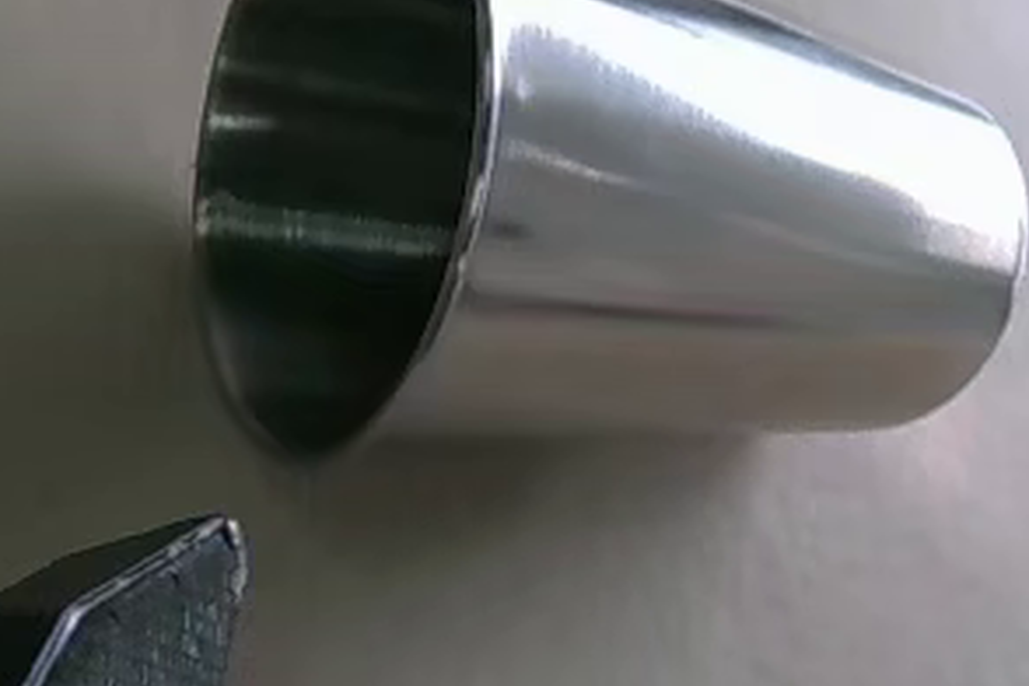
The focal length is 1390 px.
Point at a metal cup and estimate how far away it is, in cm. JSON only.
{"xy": [593, 211], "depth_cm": 12.6}
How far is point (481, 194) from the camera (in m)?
0.12
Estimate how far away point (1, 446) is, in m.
0.13
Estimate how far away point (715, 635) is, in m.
0.17
